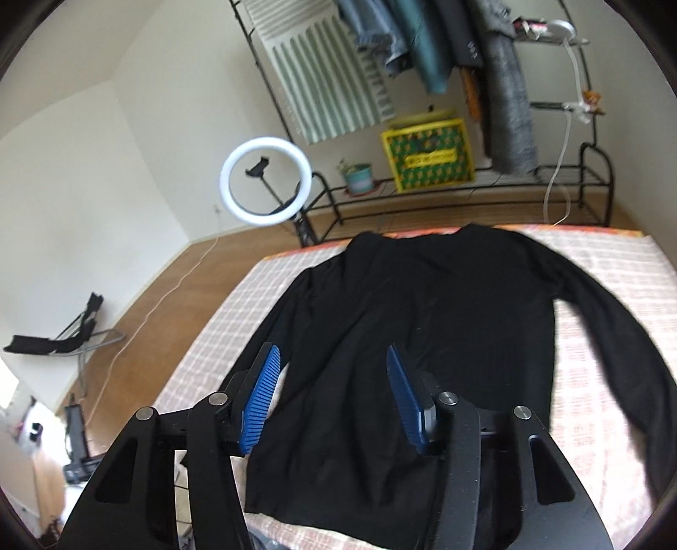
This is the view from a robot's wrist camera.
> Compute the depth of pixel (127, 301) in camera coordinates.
roughly 71.3 inches
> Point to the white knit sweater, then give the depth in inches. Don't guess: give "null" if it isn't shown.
null
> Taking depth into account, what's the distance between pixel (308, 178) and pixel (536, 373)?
roughly 24.7 inches
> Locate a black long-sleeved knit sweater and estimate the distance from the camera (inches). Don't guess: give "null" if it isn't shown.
(422, 322), 14.4 inches
